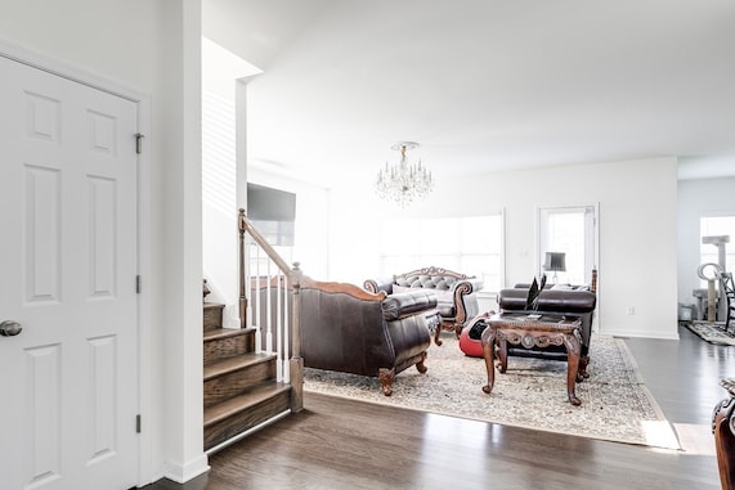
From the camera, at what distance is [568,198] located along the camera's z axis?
698 centimetres

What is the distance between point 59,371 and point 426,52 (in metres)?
2.92

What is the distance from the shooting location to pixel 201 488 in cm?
222

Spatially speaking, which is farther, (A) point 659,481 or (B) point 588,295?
(B) point 588,295

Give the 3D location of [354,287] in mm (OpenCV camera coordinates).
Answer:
(-112, 377, 3826)

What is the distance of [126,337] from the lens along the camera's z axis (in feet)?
7.35

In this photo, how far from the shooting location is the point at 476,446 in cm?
265

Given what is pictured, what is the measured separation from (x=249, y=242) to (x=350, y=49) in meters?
1.73

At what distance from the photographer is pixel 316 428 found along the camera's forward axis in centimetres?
296

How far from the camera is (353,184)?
859 cm

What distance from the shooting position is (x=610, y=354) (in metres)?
5.19

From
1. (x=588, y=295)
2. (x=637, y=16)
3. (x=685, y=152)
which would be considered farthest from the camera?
(x=685, y=152)

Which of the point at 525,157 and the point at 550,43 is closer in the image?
the point at 550,43

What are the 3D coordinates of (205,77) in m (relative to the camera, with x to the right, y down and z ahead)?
(-1.34, -1.38, 3.63)

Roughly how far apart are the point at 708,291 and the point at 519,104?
20.8 feet

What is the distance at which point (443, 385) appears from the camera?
13.0 feet

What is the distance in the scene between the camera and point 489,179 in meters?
7.64

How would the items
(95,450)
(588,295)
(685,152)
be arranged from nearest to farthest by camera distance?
(95,450), (588,295), (685,152)

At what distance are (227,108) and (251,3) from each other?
48.1 inches

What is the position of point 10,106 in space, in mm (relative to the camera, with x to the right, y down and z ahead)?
(-1460, -569, 1815)

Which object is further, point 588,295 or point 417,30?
point 588,295

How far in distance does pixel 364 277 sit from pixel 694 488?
22.7 ft

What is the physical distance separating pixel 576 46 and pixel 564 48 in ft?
0.25
